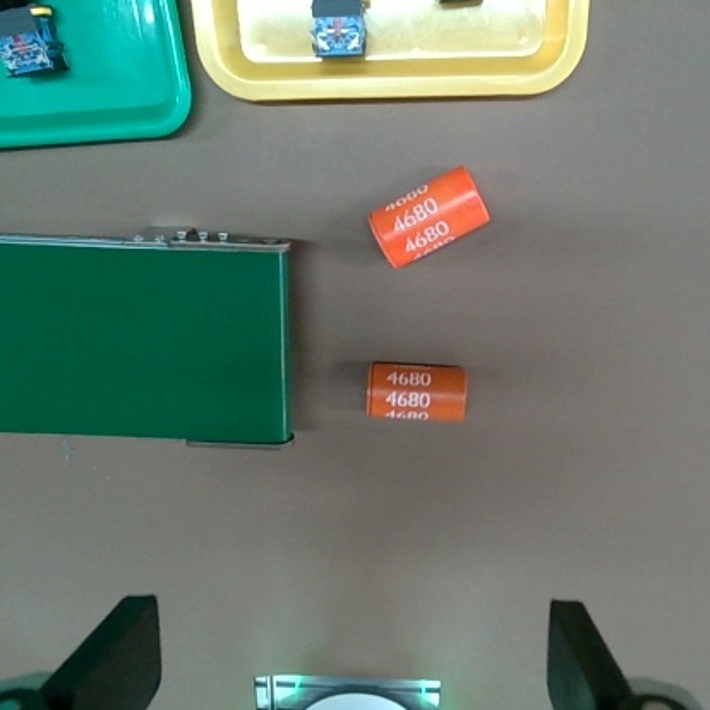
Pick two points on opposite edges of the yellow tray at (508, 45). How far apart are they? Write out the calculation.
True size ≈ 26.4 cm
Edge pixels: (196, 30), (585, 30)
Size in the image = 585 − 196 = 389 px
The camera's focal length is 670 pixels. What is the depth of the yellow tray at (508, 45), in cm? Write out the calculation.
Depth = focal length × true size / size in the image = 670 × 26.4 / 389 = 45.5 cm
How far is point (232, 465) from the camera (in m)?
0.605
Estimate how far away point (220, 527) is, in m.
0.630
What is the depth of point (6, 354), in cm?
48.7
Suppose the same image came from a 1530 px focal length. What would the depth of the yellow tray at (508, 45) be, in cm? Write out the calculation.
Depth = focal length × true size / size in the image = 1530 × 26.4 / 389 = 103.8 cm
